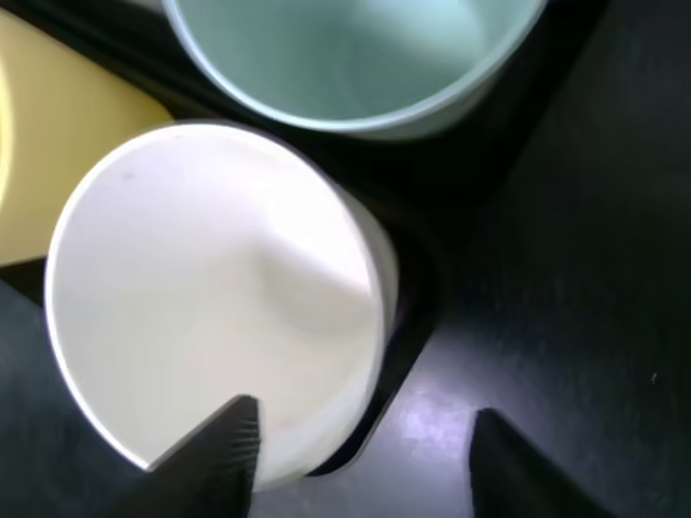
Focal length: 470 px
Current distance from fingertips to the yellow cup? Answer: Approx. 10.8 cm.
